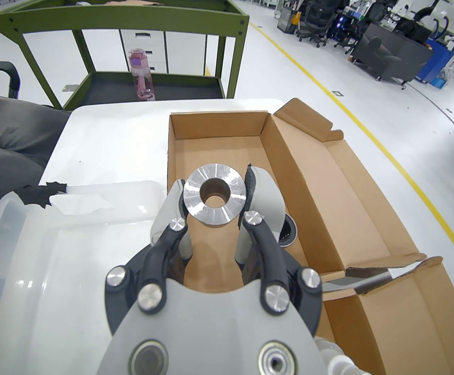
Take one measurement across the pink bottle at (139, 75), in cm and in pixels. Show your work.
Actual span ≈ 7.0 cm
Endpoints: (133, 77), (150, 73)
Apparent span = √((150 - 133)² + (77 - 73)²) = 17 px
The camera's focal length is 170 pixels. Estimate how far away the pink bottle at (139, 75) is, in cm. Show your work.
Depth = focal length · actual span / apparent span = 170 · 7.0 / 17 = 70.0 cm
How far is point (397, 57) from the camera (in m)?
2.276
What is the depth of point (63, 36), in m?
2.275
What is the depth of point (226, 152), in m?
0.382
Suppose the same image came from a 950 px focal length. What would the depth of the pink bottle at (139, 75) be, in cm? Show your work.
Depth = focal length · actual span / apparent span = 950 · 7.0 / 17 = 391.2 cm
